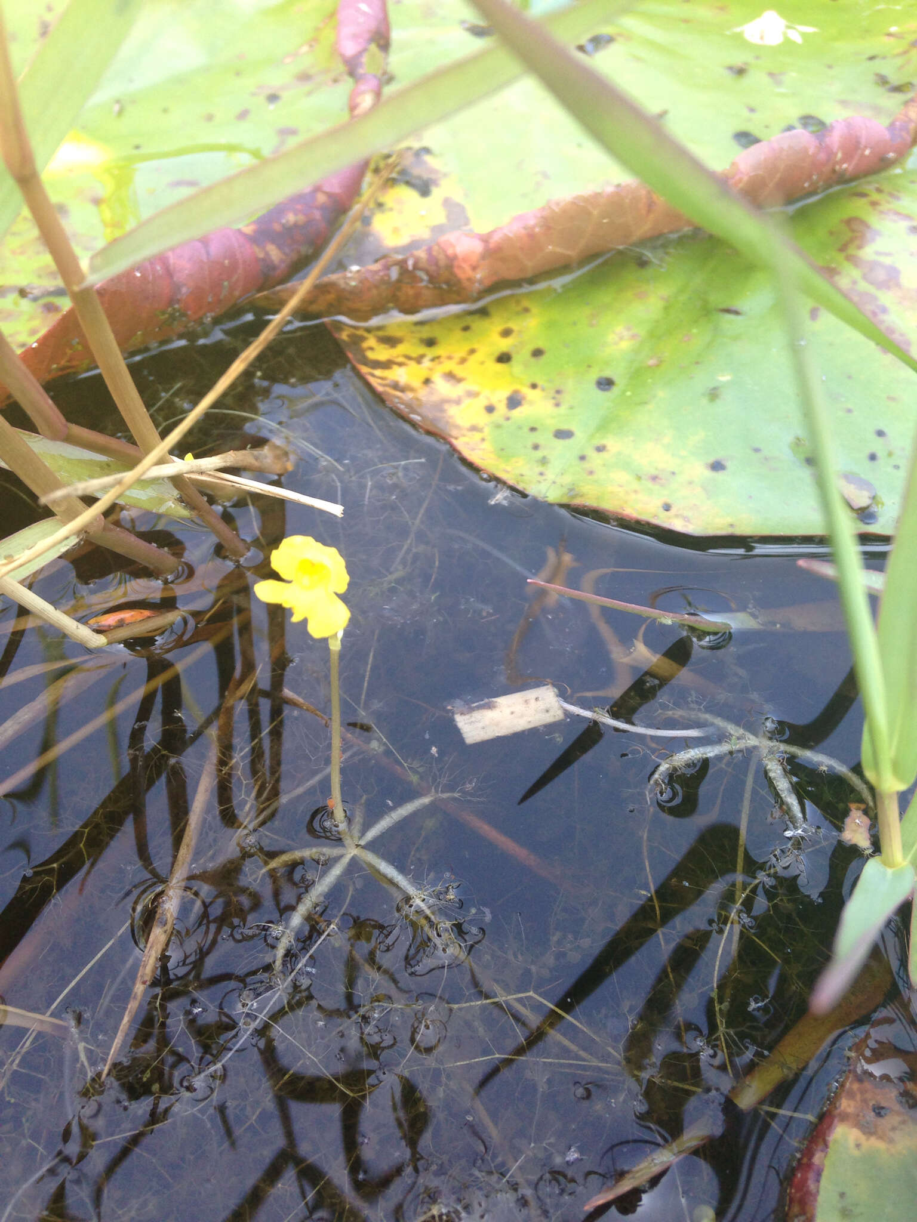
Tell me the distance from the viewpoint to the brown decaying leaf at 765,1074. 6.5 inches
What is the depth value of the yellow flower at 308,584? 5.8 inches
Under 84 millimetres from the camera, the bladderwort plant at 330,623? No
